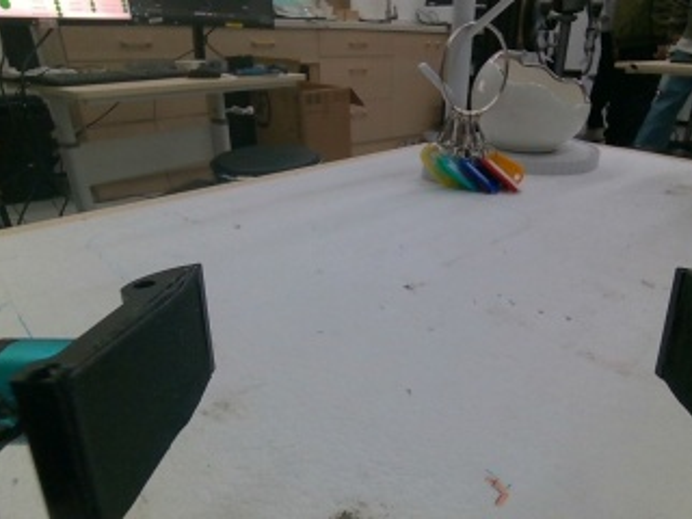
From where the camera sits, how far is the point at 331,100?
91.84 inches

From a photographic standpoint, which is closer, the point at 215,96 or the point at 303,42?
the point at 215,96

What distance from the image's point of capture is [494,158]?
1.483ft

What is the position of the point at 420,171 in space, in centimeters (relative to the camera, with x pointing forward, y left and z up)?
(50.7, -8.2, 9.5)

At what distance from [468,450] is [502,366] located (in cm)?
5.3

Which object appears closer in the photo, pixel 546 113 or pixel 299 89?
pixel 546 113

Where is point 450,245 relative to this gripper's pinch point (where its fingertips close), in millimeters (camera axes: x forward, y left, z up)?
(217, -55, 18)

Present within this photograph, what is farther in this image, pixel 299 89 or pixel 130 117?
pixel 299 89

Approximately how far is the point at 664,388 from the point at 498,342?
0.073 meters

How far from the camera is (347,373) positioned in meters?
0.208

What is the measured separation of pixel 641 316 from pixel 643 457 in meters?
0.106

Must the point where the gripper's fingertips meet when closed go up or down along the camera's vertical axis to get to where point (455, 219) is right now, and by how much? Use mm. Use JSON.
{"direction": "up", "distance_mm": 40}

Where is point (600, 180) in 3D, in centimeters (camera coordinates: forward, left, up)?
(47.5, -27.0, 8.4)

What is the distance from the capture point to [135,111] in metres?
1.914

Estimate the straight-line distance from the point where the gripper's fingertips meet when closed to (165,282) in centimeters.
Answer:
5.8

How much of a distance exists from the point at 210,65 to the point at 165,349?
1786 mm

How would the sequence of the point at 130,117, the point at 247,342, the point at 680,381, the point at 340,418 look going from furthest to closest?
1. the point at 130,117
2. the point at 247,342
3. the point at 340,418
4. the point at 680,381

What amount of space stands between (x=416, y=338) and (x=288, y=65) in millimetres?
2407

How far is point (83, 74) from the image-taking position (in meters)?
1.418

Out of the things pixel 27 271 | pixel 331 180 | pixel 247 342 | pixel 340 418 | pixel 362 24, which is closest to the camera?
pixel 340 418

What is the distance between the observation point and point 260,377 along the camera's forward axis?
0.207 metres

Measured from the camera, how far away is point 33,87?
140.6 cm

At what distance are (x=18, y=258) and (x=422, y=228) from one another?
275mm

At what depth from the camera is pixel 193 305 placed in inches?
3.29

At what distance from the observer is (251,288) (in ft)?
0.916

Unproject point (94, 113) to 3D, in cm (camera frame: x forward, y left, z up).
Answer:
(183.4, 93.6, 54.6)

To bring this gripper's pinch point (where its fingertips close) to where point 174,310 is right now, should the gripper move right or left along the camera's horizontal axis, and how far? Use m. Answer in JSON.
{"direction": "left", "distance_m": 0.047}
